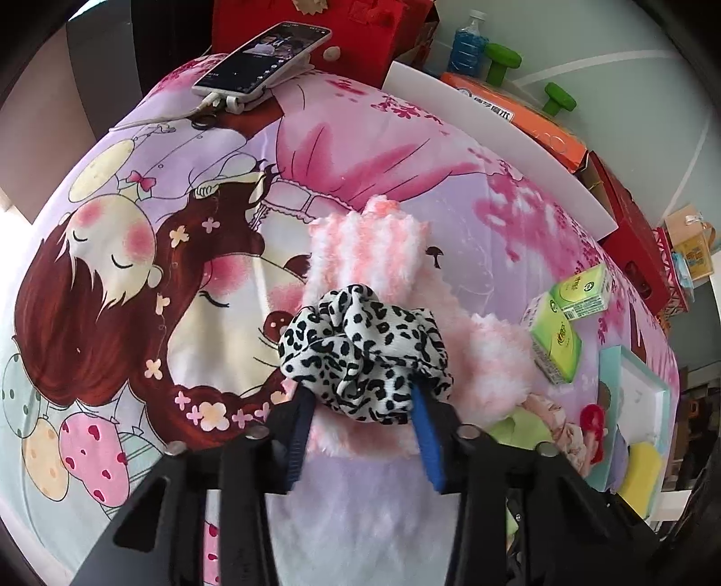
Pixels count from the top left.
At what distance from the camera does the point at [253, 202] appear (cm)?
=> The depth of the point at [253, 202] is 16.0 centimetres.
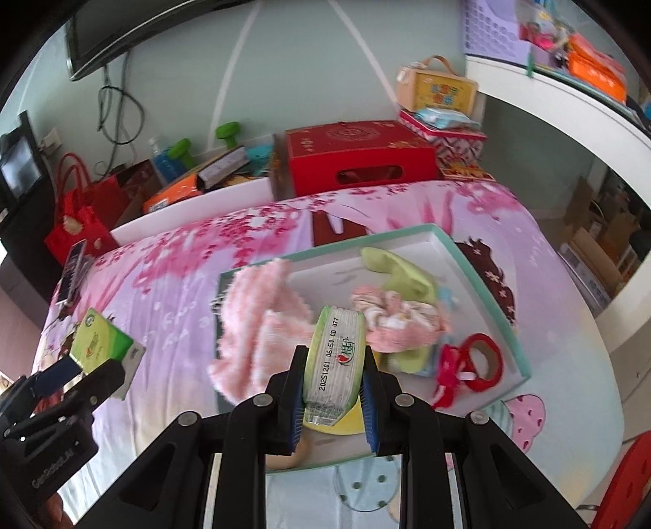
At what distance from the camera does the point at [479, 104] appear (cm)?
=> The depth of the point at [479, 104] is 49.2 centimetres.
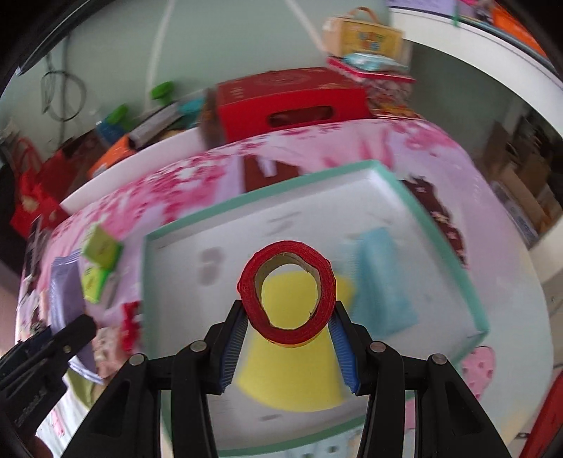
At what distance from the camera does the point at [400, 264] appear (cm)?
=> The depth of the point at [400, 264] is 19.5 centimetres.
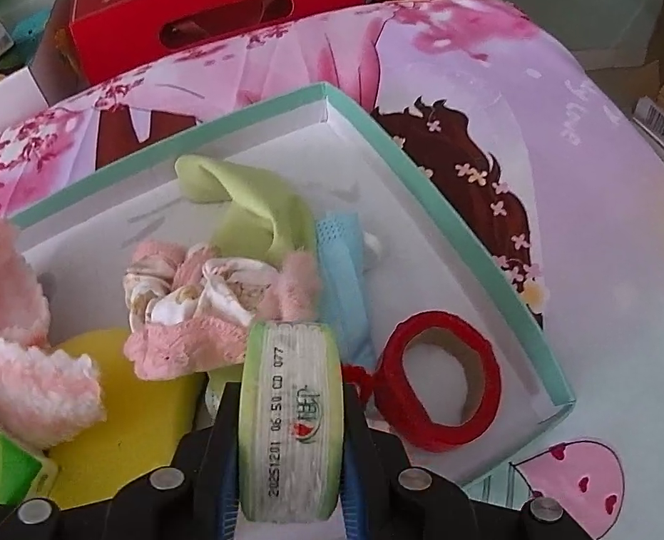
At what distance from the camera does the point at [203, 460] appear (cm)?
=> The depth of the point at [203, 460] is 8.3 centimetres.
